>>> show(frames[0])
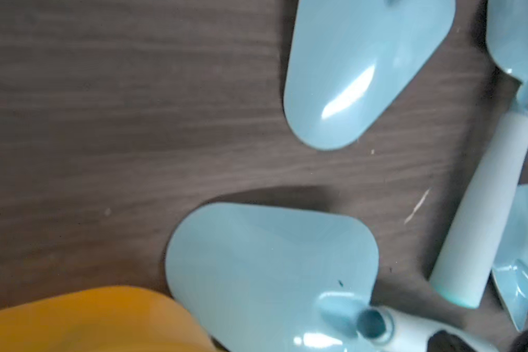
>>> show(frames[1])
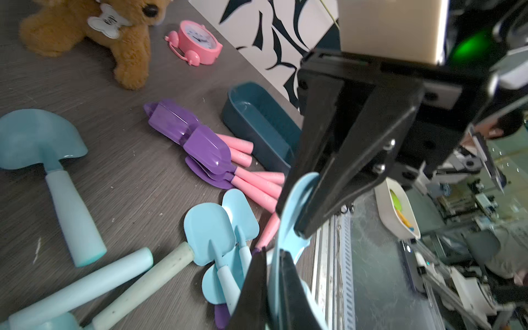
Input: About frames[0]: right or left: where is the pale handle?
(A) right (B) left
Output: A
